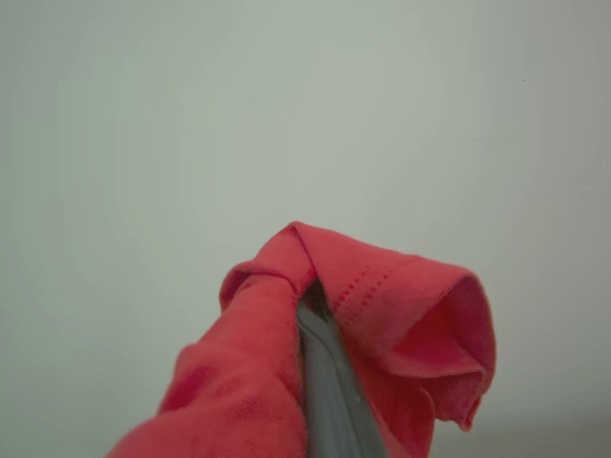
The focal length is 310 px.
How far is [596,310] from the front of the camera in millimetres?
564

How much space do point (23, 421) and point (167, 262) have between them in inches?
21.82

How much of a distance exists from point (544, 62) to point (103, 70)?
848 mm

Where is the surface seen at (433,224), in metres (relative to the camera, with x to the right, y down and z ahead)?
(0.238, -0.008, 0.592)

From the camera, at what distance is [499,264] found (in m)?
0.581

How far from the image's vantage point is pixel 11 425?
654 millimetres

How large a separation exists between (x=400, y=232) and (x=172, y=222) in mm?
458

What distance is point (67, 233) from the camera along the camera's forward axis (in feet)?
2.118

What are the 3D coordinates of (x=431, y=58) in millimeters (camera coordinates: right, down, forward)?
(228, -312, 590)

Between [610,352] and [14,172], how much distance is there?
1.284 meters

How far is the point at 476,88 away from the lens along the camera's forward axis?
1.913ft

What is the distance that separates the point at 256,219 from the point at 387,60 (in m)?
0.386

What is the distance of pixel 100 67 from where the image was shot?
2.072 ft

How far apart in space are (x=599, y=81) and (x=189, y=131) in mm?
767

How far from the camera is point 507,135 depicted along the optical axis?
0.578 m

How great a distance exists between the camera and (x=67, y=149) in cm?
64.2

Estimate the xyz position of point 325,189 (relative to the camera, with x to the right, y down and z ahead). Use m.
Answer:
(0.035, -0.075, 0.608)

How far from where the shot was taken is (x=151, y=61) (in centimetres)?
62.5
